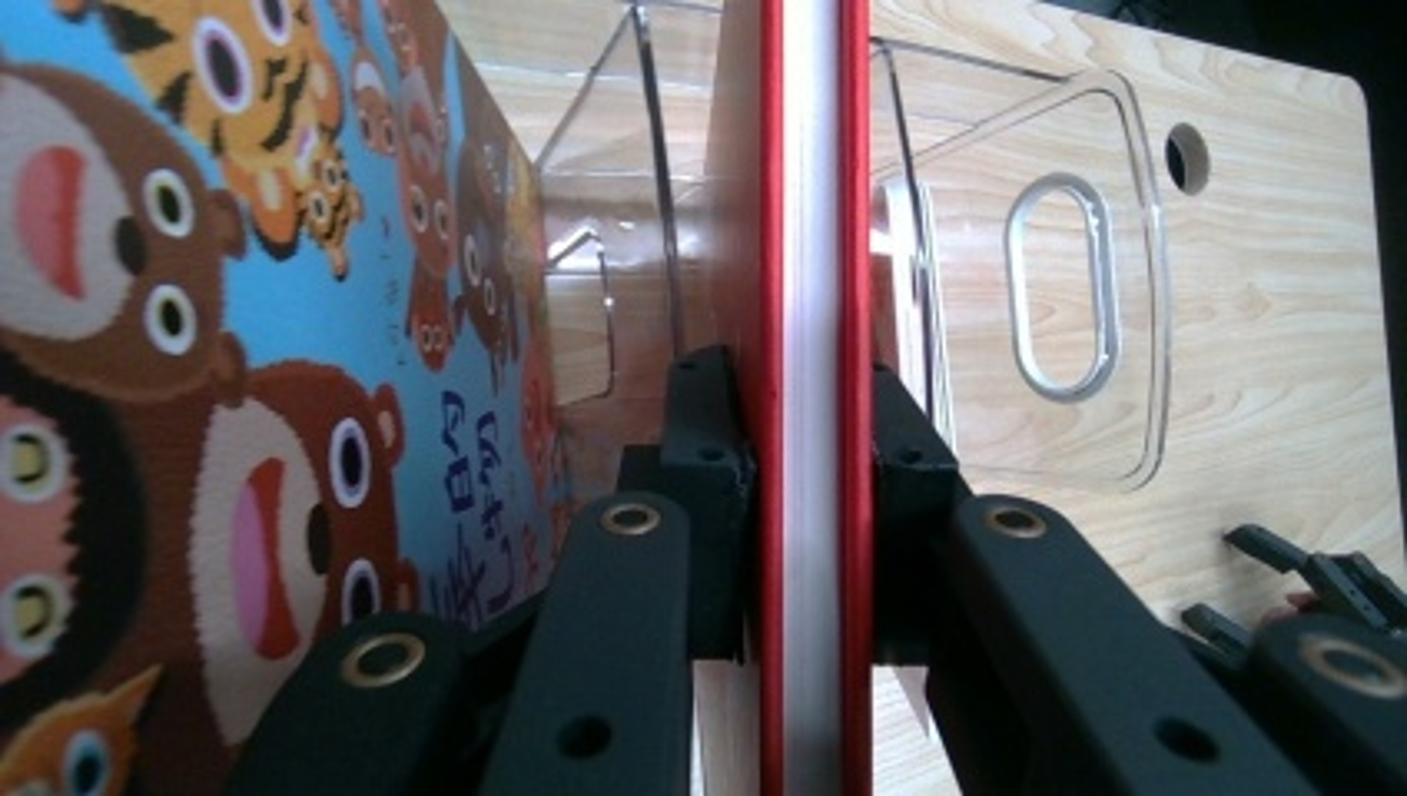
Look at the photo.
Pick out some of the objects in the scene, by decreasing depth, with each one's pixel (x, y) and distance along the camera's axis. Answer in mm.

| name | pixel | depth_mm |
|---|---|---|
| clear plastic book holder | [1020, 263] | 275 |
| blue cartoon animal book | [277, 356] | 77 |

